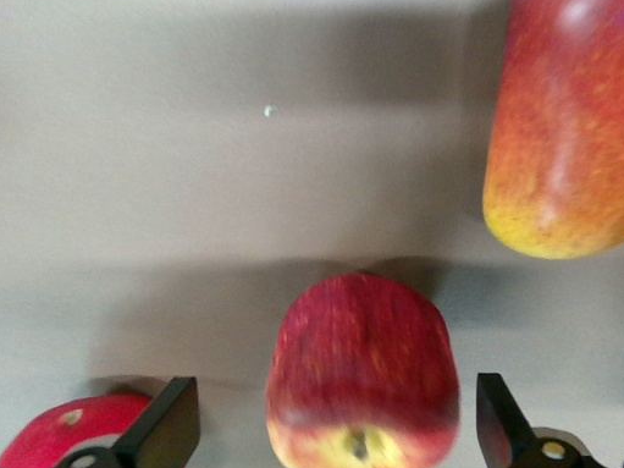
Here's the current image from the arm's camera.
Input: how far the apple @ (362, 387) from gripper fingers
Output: ~1.1 in
